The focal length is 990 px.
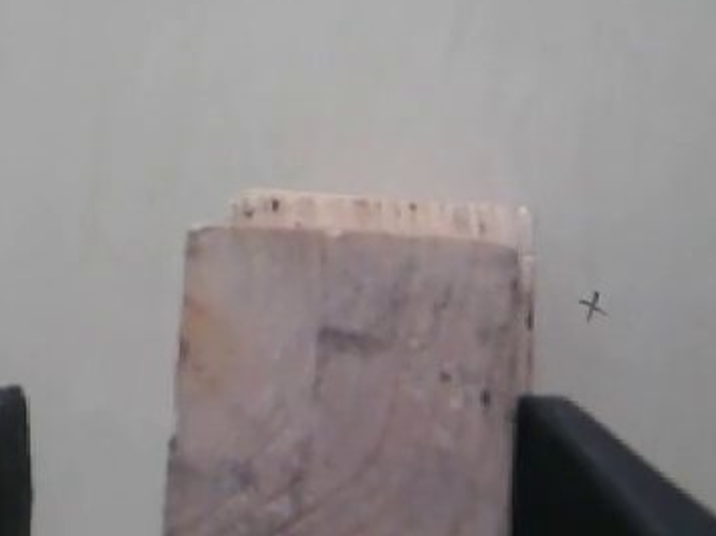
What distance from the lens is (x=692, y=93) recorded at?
33.4cm

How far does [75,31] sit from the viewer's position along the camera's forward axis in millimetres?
363

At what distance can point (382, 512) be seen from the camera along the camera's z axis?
0.356 feet

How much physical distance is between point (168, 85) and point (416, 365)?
0.269 metres

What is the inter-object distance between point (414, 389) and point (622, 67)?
25.5cm

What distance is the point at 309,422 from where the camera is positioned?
4.34 inches

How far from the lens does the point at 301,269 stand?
0.367 ft

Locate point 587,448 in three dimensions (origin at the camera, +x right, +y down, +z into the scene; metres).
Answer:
(0.023, 0.018, 0.106)

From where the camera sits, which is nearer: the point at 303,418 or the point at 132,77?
the point at 303,418

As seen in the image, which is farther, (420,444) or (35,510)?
(35,510)

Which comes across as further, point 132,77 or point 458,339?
point 132,77

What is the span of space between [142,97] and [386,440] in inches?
10.75

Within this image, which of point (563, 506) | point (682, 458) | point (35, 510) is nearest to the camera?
point (563, 506)

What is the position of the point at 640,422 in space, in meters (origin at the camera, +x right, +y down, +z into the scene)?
(0.088, 0.048, 0.326)

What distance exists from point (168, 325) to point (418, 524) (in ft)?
0.820

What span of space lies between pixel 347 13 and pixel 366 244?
0.836 ft

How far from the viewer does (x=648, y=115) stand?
0.334 meters

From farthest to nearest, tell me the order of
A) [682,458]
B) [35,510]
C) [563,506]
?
[35,510]
[682,458]
[563,506]

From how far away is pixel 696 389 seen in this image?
325 millimetres

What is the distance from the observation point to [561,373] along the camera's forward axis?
33.0cm

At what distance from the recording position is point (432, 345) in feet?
0.360

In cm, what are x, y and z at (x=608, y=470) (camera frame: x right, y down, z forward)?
(2.4, 2.0, 10.1)

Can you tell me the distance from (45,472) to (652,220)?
22.3cm
